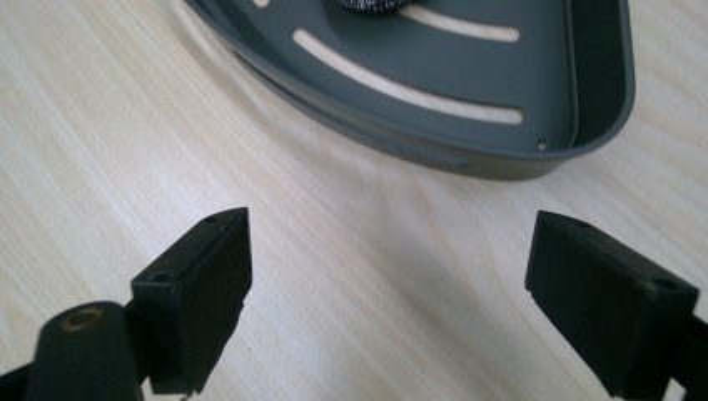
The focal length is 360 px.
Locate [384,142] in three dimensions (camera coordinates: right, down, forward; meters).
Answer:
(0.014, -0.026, 0.158)

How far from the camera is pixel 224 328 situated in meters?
0.081

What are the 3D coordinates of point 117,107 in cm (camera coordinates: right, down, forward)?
(-12.1, -4.8, 18.5)

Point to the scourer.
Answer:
(373, 5)

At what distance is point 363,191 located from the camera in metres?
0.168

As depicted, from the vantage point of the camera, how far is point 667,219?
15.3 centimetres

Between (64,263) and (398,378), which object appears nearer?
(398,378)

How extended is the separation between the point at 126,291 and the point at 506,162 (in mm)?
180

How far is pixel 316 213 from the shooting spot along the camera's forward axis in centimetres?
16.9

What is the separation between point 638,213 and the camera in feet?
0.508

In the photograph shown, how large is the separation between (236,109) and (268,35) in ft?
0.131

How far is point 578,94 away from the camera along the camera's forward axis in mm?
157

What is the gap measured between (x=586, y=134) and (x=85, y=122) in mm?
236

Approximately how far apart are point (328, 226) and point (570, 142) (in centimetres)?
11.3

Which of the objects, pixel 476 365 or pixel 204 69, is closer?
pixel 476 365

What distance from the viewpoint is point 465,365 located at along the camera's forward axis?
0.508ft

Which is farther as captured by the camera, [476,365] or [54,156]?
[54,156]

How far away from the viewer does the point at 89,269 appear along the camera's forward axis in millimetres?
176
